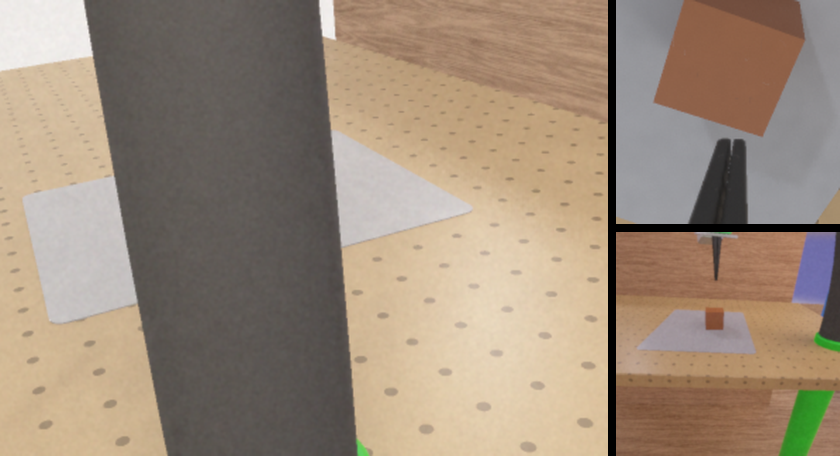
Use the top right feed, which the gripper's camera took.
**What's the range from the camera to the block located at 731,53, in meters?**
0.188 meters

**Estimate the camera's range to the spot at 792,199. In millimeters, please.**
294 millimeters

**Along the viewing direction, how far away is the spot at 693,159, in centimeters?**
28.5 centimeters

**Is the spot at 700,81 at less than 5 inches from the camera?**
no

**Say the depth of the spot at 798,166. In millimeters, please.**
280 millimeters

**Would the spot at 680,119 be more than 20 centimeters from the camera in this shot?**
yes

